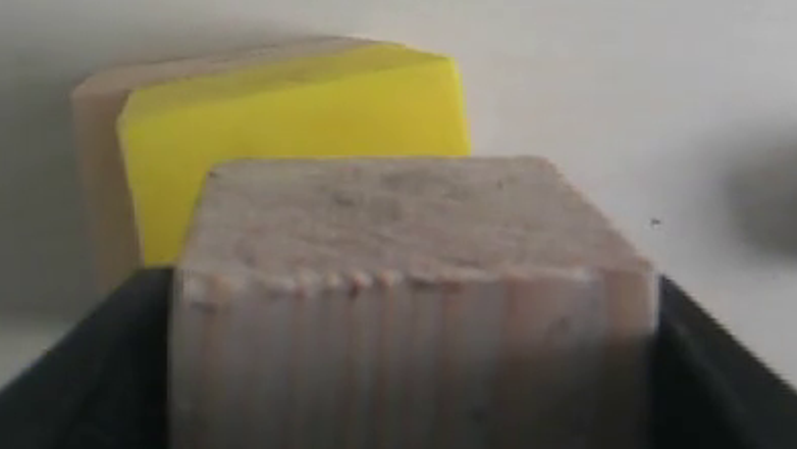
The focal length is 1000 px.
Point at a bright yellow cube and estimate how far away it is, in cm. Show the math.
Position in the image: (367, 101)
Edges: (129, 182), (460, 103)
Span in the image = √((460 − 129)² + (182 − 103)²) = 340 px
Actual span ≈ 5.9 cm
Distance from the camera = focal length × actual span / span in the image = 1000 × 5.9 / 340 = 17.4 cm
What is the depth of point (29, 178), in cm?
30.0
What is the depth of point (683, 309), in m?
0.101
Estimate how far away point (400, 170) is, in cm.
12.9
